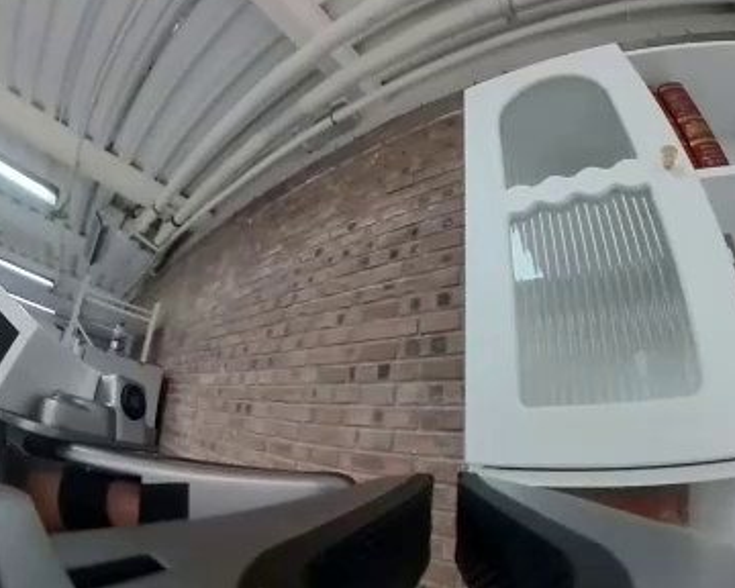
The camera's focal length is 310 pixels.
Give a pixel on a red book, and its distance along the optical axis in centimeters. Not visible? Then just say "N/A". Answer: 691,125, 29 cm
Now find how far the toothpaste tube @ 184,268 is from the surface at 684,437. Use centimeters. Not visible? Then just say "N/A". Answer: N/A
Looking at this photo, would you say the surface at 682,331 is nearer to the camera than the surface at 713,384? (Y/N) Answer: N
